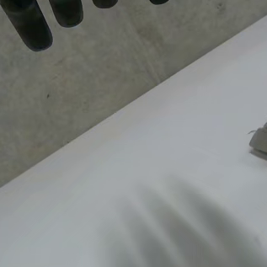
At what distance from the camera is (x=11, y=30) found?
61.9 cm

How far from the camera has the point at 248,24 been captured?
0.75 m

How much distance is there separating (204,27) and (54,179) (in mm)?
454

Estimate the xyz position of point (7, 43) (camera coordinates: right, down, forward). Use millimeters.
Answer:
(-226, -163, 622)

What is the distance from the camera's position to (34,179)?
612 mm

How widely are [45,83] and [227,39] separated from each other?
0.41 metres

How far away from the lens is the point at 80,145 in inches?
25.35

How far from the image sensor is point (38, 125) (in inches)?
26.18

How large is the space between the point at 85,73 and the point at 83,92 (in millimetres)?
39

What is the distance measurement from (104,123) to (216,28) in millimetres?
334

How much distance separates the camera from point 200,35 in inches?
28.43

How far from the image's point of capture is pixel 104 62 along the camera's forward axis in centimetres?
67.7

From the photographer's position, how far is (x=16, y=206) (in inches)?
21.57

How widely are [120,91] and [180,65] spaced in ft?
0.48

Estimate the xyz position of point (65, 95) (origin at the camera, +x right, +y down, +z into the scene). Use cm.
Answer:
(-13.2, -7.5, 66.8)

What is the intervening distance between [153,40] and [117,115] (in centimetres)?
17.6

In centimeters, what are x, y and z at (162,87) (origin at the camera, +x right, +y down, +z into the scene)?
(6.1, -9.7, 68.9)

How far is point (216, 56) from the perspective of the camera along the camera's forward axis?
669 millimetres
